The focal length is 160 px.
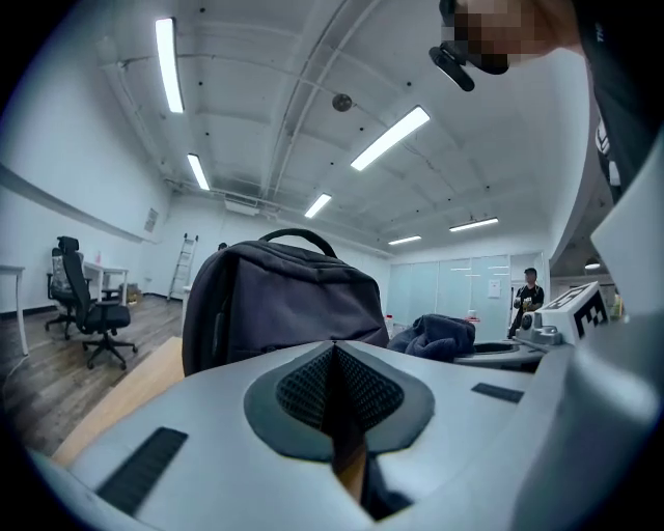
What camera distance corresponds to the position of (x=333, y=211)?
5.22 m

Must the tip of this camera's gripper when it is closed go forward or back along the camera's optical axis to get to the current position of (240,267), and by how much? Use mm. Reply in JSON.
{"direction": "forward", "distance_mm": 47}

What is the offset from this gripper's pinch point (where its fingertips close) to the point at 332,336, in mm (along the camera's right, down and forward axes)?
(-8, 36, 75)

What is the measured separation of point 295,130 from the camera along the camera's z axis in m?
2.08

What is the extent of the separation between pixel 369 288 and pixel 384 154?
3367 millimetres

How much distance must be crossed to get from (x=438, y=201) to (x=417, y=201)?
0.60 meters

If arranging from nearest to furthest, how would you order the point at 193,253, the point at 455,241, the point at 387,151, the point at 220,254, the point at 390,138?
the point at 220,254 < the point at 390,138 < the point at 387,151 < the point at 193,253 < the point at 455,241

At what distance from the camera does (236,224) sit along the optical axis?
409.4 cm

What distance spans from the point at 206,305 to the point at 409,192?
4.57 meters

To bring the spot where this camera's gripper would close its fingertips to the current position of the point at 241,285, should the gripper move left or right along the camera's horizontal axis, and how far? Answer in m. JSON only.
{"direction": "left", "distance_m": 0.102}

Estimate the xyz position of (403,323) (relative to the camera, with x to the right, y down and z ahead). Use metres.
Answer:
(2.597, 2.153, 5.342)

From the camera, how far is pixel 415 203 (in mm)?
4104

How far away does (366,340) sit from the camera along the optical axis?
0.682ft

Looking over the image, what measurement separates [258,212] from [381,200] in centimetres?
349.7

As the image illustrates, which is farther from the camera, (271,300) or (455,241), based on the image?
(455,241)

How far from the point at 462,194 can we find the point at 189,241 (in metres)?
7.41

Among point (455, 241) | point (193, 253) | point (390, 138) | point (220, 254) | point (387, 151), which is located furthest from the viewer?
point (455, 241)

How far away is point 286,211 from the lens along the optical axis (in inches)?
177.75

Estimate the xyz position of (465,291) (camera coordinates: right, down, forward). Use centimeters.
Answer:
(397.0, 80.8, 386.0)

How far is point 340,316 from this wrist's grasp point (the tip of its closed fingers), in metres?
0.11

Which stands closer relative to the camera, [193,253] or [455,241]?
[193,253]

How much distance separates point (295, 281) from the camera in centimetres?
20.3

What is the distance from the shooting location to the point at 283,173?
3.49 metres

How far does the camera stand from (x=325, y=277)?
0.24 m

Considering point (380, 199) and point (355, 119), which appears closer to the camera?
point (355, 119)

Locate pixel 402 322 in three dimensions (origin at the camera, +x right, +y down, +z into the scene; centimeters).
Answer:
(257.4, 212.7, 538.9)

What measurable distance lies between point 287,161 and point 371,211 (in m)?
3.02
